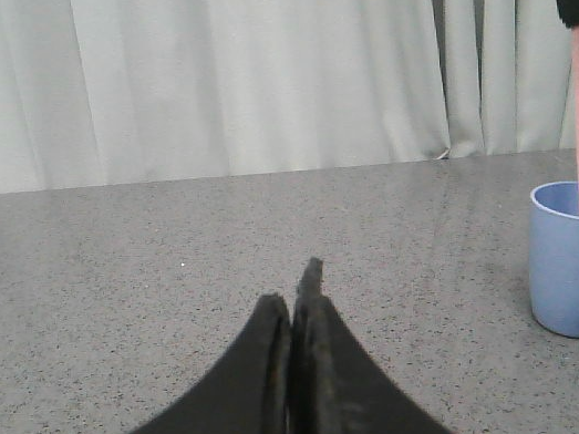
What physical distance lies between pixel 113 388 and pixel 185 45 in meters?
0.501

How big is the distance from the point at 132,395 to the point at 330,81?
0.534 metres

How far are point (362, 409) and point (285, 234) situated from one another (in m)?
0.555

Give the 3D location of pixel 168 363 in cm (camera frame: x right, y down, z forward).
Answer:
(-9.3, 11.3, 42.4)

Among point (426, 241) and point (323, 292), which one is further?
point (426, 241)

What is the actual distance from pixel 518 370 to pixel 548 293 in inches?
2.59

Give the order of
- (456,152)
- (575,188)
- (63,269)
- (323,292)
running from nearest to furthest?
(575,188)
(323,292)
(63,269)
(456,152)

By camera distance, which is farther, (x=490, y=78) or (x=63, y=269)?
(x=490, y=78)

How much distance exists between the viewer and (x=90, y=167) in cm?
80.9

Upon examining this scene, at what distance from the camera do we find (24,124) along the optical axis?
0.778 metres

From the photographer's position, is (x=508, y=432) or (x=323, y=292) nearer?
(x=508, y=432)

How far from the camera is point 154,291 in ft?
1.732

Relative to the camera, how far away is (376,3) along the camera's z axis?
2.475 feet

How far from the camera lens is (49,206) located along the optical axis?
75.8 cm

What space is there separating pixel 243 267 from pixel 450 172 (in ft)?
1.251

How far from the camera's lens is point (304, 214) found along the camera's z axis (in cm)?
67.7

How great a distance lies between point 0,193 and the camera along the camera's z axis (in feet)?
2.697

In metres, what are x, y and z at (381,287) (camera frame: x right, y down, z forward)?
(0.086, 0.066, 0.506)

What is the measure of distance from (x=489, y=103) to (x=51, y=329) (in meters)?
0.668

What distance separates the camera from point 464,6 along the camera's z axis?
0.748 metres

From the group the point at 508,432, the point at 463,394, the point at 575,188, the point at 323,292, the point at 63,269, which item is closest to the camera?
the point at 508,432

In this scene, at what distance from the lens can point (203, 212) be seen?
0.706 metres

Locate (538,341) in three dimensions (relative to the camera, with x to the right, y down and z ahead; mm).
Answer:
(191, 95, 416)
